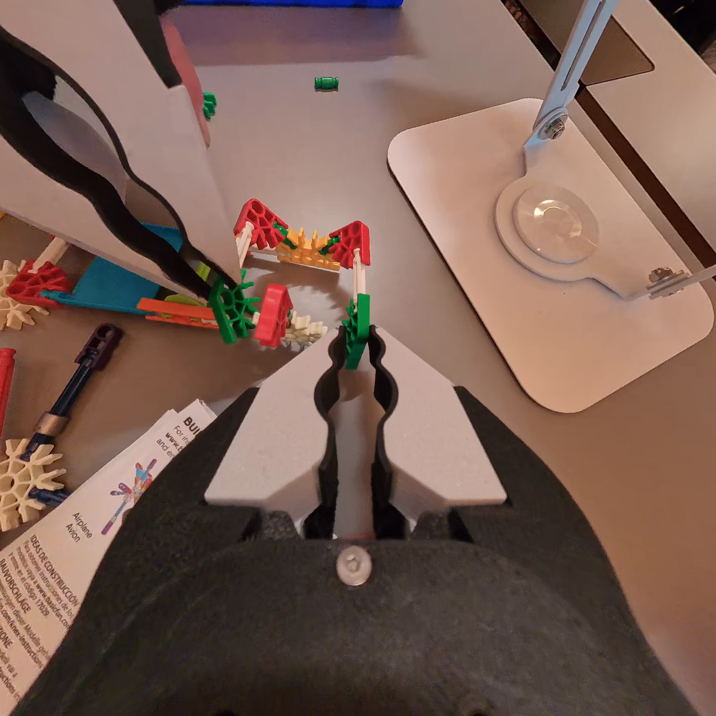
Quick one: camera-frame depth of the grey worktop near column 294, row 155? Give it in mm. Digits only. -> 208
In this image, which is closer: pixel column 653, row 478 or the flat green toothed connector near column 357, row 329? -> flat green toothed connector near column 357, row 329
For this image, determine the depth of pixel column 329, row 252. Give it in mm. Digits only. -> 167
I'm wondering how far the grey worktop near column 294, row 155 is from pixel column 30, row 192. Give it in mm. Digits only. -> 162
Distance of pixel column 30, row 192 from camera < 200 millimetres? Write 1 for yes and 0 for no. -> 1
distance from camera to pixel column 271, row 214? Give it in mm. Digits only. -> 159
